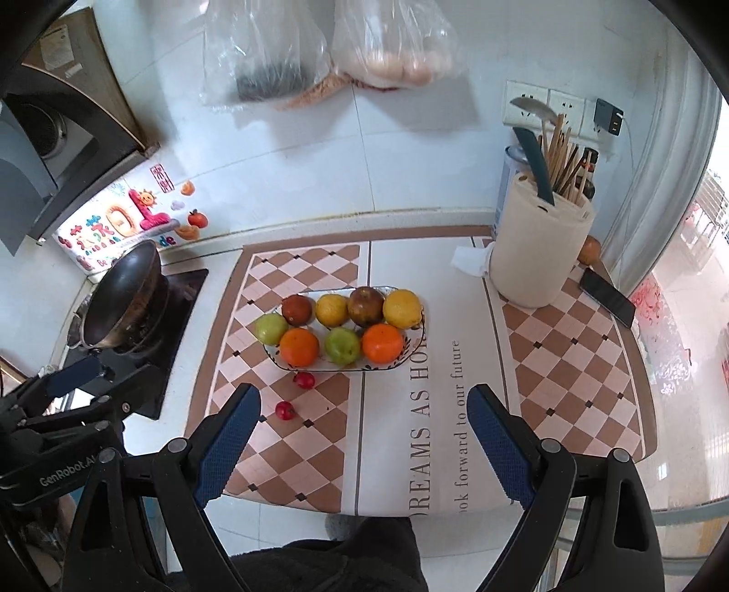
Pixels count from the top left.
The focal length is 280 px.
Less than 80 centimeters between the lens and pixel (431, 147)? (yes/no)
Yes.

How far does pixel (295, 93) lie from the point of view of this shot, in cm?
31 centimeters.

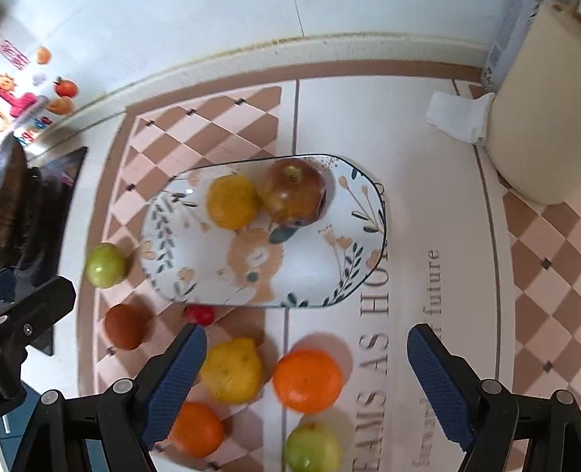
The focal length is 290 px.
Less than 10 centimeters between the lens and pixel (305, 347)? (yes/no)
No.

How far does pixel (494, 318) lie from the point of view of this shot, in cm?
23 centimeters.

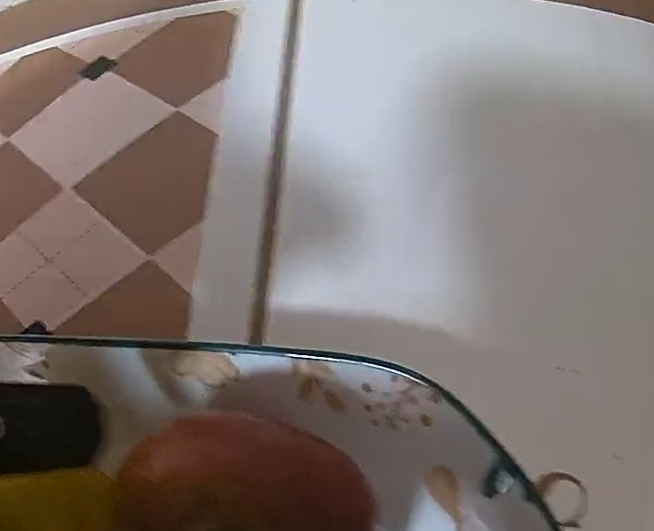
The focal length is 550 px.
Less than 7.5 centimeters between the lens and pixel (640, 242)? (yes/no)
No.

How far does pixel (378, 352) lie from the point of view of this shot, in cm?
16 centimeters.

